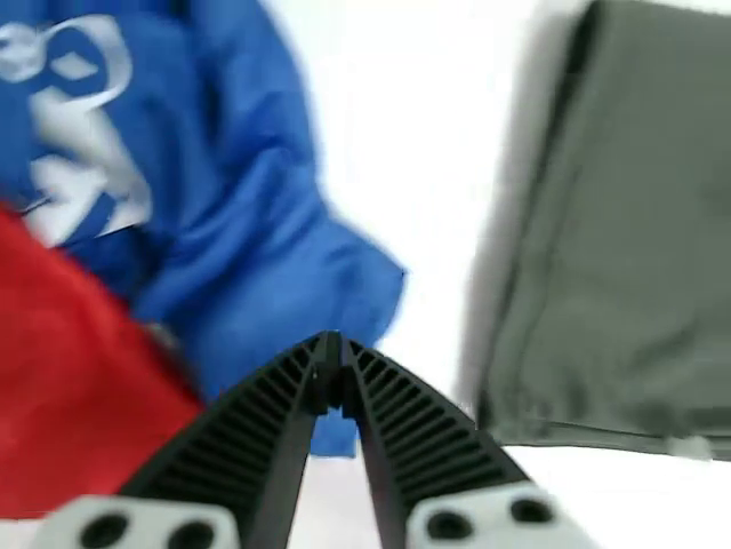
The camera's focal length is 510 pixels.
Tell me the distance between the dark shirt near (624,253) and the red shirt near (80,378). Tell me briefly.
About 20.5 cm apart.
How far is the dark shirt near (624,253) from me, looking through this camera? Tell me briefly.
Estimated at 19.0 cm.
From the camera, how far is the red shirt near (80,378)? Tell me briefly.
Maybe 19.1 cm.
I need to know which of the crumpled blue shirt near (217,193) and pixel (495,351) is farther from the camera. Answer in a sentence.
The more distant is pixel (495,351).
